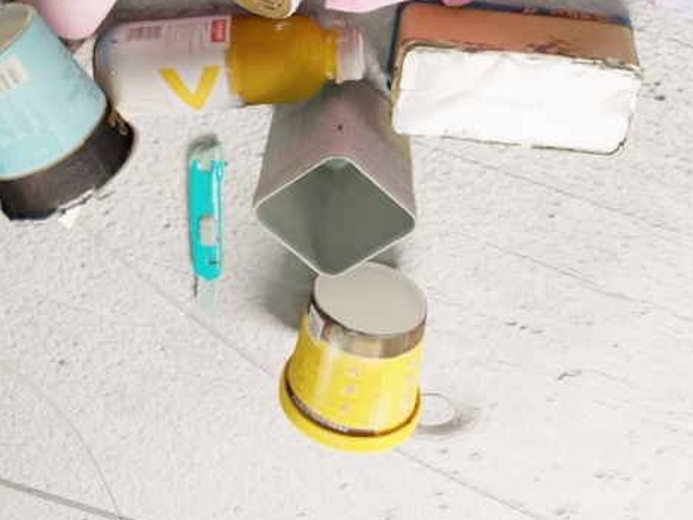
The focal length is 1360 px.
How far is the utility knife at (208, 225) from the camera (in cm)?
111.0
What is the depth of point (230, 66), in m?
0.934
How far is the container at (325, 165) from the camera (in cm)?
98.4
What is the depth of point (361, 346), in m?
1.048
